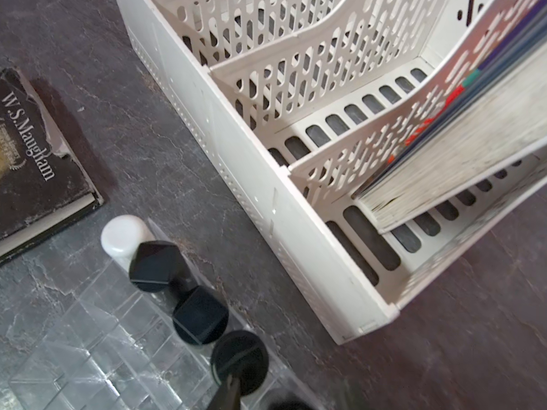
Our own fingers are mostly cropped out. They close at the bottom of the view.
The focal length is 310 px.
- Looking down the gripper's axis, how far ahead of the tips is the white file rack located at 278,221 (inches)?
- 4.1 inches
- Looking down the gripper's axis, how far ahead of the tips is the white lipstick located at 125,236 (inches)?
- 1.9 inches
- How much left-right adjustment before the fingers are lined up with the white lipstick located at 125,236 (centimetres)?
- 6.6 centimetres to the left
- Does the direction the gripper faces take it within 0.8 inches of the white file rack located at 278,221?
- yes
